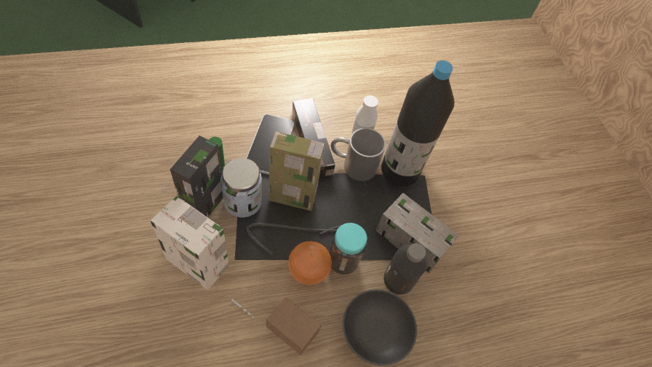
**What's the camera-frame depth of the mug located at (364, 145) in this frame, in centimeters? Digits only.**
106.3

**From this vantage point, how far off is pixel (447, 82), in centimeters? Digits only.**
83.4

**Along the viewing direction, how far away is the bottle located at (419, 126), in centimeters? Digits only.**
88.7

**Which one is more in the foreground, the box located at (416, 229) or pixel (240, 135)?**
box located at (416, 229)

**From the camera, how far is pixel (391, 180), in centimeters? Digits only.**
105.1

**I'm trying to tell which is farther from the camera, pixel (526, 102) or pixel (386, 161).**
pixel (526, 102)

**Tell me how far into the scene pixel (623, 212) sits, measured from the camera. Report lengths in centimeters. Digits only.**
108.3

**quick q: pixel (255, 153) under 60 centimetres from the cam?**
No.

